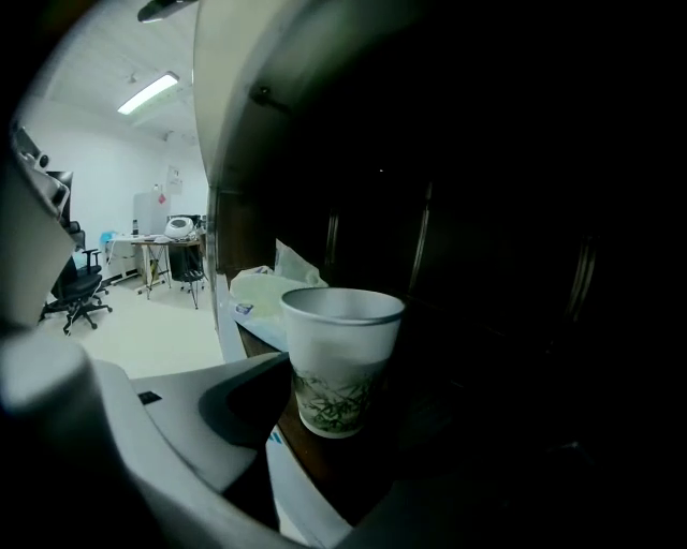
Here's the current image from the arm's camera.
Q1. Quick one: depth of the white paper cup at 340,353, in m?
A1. 0.063

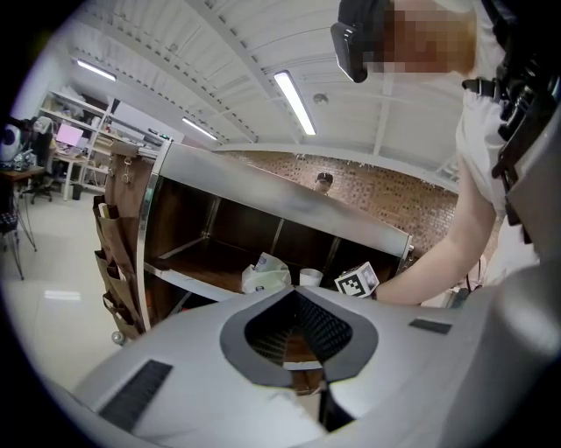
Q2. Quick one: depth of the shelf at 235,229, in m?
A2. 0.649

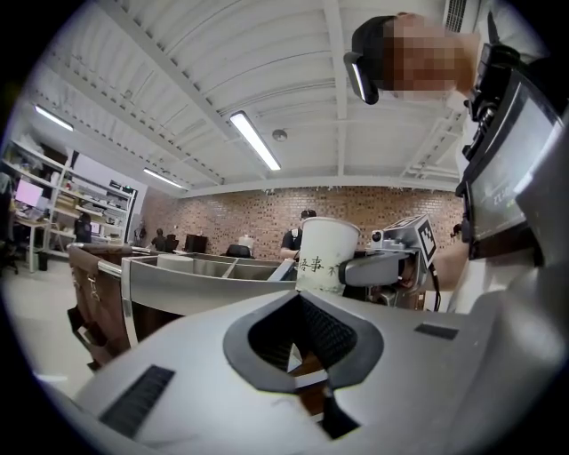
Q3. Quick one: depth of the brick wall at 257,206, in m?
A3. 2.711

